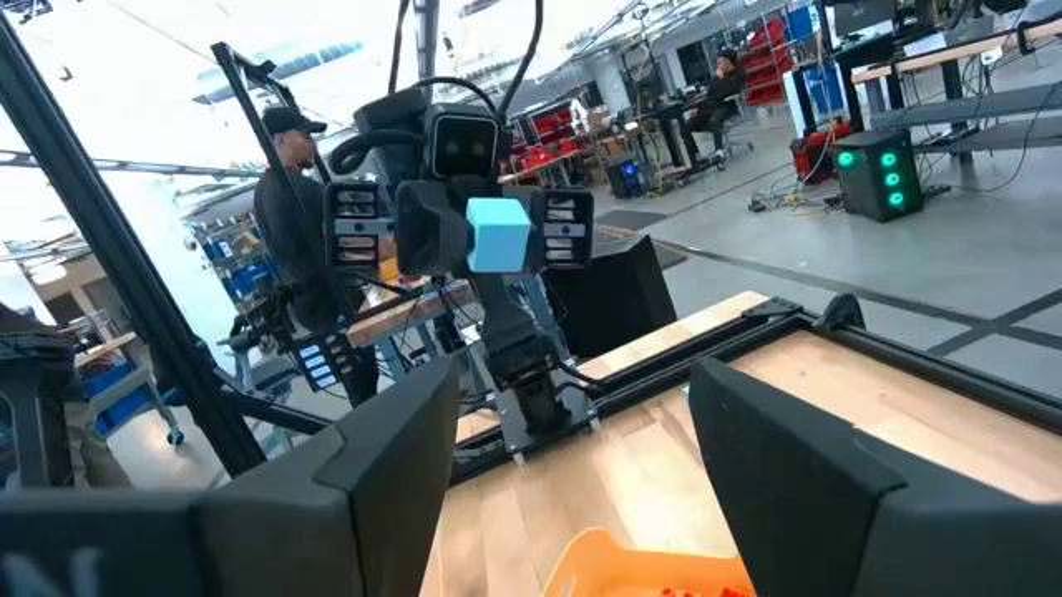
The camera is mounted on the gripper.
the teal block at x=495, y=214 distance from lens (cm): 31
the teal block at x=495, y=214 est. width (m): 0.03
